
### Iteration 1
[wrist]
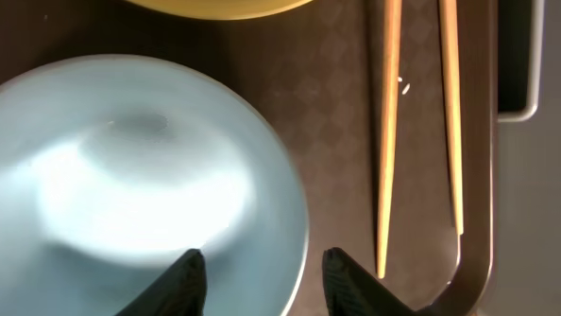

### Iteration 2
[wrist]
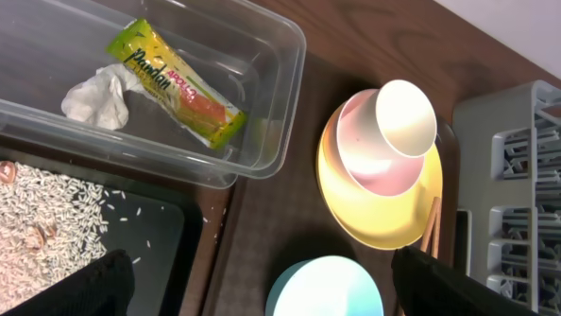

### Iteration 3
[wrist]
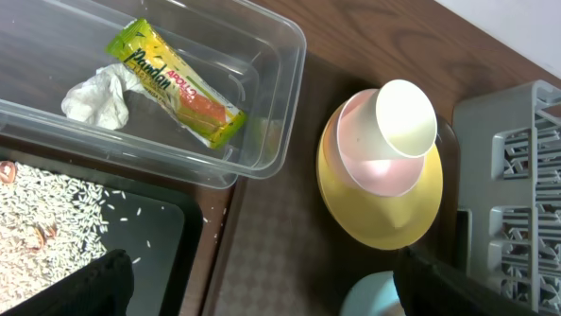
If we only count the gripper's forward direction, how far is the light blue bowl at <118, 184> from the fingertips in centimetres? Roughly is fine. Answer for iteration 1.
4
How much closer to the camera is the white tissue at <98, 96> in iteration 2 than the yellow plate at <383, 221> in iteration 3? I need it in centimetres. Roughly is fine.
12
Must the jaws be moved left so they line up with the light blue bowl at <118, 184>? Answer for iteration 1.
yes
